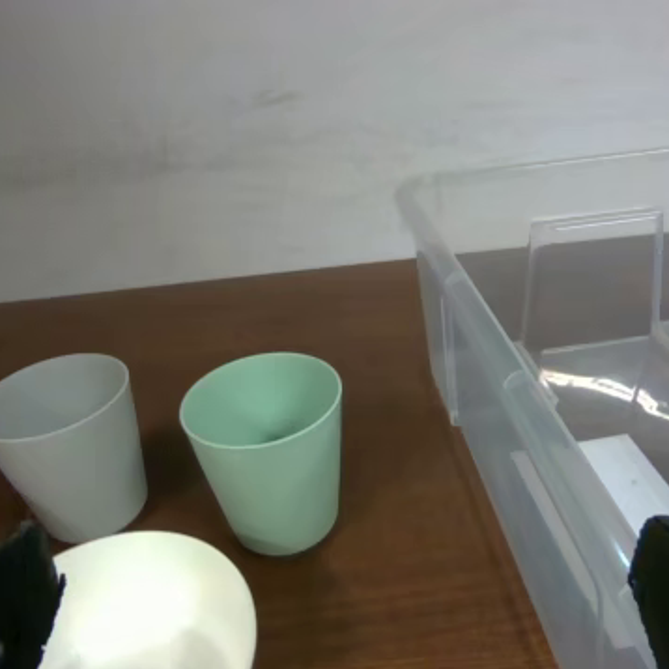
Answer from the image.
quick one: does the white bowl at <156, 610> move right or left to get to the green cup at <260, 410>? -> Right
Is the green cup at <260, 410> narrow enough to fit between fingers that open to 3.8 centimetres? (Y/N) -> N
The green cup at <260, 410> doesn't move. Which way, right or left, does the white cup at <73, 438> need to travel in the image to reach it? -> Right
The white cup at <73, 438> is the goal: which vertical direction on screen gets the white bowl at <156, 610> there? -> Up
